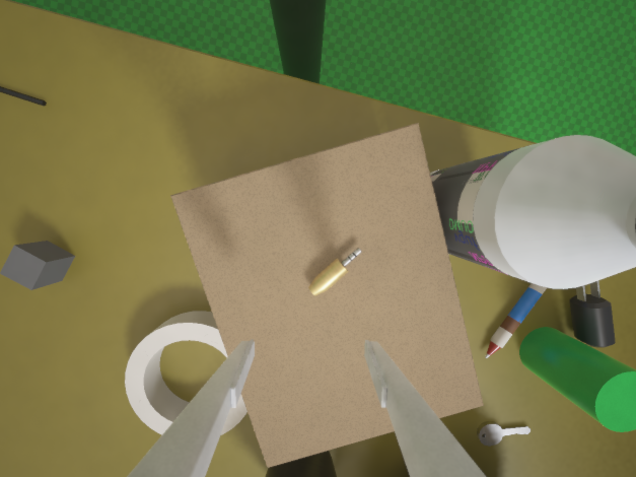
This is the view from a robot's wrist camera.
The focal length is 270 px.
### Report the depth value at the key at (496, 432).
0.258 m.

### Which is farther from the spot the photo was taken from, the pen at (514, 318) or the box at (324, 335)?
The pen.

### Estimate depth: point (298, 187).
0.156 m.

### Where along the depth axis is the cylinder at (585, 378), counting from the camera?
0.195 m.

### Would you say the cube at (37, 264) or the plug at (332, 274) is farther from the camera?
The cube.

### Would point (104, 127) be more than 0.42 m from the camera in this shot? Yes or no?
No.

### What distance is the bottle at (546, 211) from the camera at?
0.106 m.

